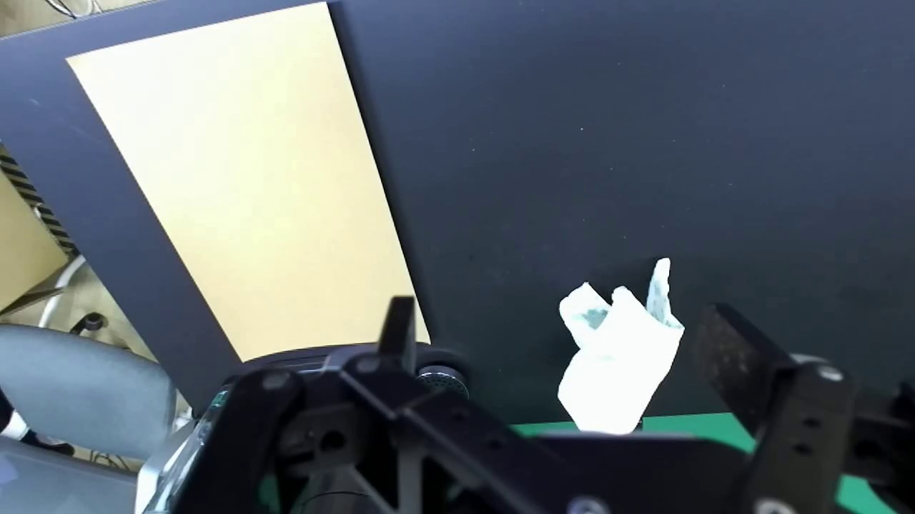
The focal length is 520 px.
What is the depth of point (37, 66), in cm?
57.3
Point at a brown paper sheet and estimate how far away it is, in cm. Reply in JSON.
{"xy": [249, 185], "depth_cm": 63.9}
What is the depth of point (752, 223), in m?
0.616
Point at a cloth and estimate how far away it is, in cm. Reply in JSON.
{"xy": [619, 368], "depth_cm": 56.3}
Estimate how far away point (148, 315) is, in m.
0.779
